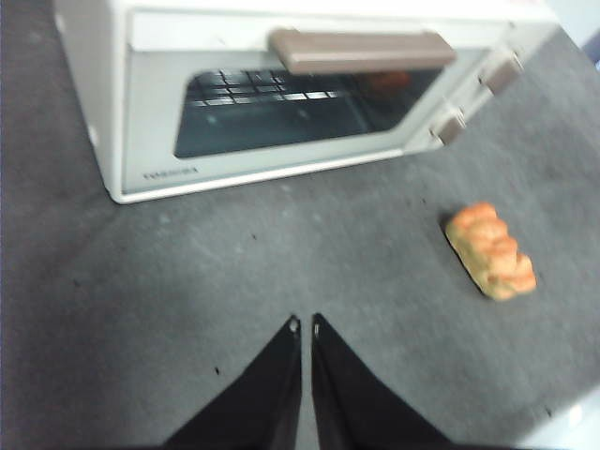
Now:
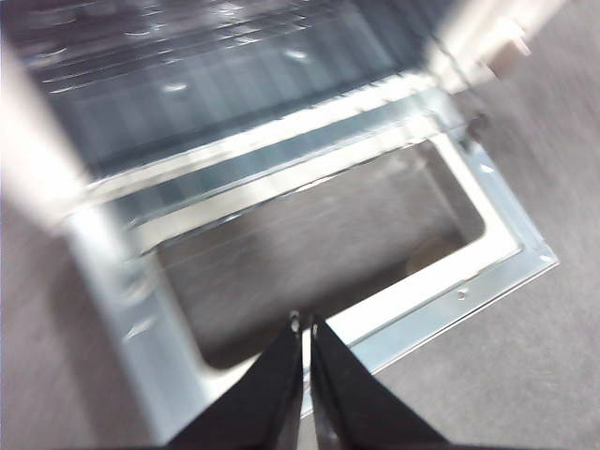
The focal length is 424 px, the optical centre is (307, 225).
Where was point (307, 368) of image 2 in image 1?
moved
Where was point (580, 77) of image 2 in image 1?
[503, 159]
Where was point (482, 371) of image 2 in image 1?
[434, 360]
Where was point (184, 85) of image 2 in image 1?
[216, 122]
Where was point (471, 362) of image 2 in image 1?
[425, 352]
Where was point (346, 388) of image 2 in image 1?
on the gripper
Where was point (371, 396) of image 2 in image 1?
on the gripper
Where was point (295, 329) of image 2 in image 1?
on the gripper
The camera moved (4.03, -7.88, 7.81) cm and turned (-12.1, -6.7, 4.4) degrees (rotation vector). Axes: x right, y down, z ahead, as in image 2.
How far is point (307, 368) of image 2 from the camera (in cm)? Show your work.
Same point in image 1: it moved, so can't triangulate
Depth by eye ≈ 11.8 cm
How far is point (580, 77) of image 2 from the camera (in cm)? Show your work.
Same point in image 1: (503, 159)
Lens distortion: small
Corrected for the turn = (503, 159) rotated by (12.1, 6.7, -4.4) degrees = (572, 35)
Disparity in y = 35 - 77 = -42 px
Pixels from centre = 35 - 225 = -190 px
Depth = (focal length × move down - pixels from centre × move ahead) / disparity = (424 × (-7.88) - (-190) × 7.81) / (-42) = (-3341.12 - (-1483.9)) / (-42) = -1857.22 / (-42) = 44.2 cm
